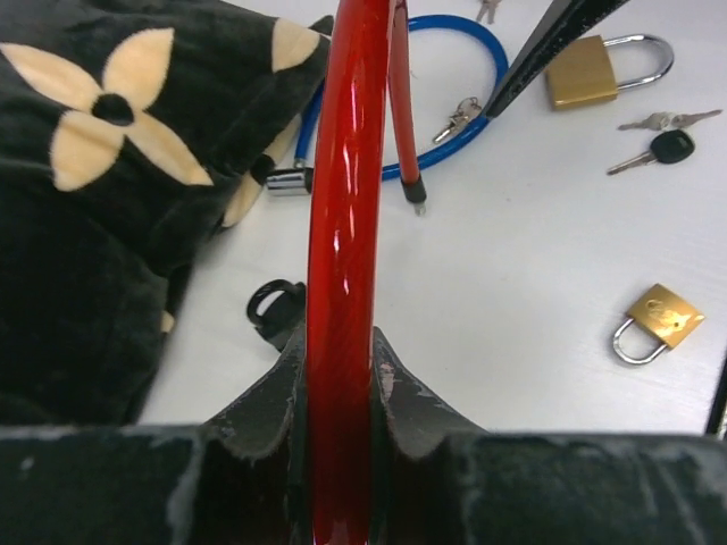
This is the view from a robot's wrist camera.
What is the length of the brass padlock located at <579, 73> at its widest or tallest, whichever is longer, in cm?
10.2

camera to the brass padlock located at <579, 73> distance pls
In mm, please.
414

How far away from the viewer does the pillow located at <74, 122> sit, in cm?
36.2

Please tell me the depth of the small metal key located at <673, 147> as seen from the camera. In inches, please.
14.9

